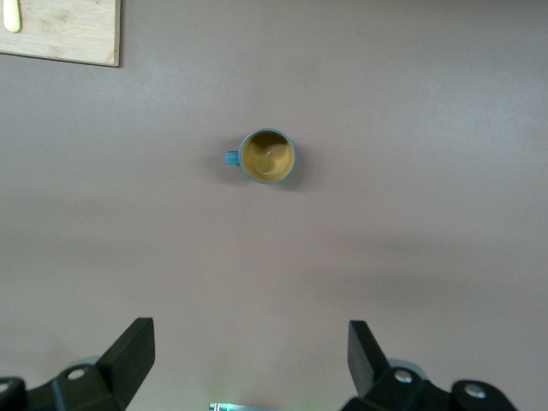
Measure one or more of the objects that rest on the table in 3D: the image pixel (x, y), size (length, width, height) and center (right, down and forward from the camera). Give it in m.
1. blue mug: [266, 156], [0.090, 0.090, 0.094], [-0.011, -0.078, 0.531] m

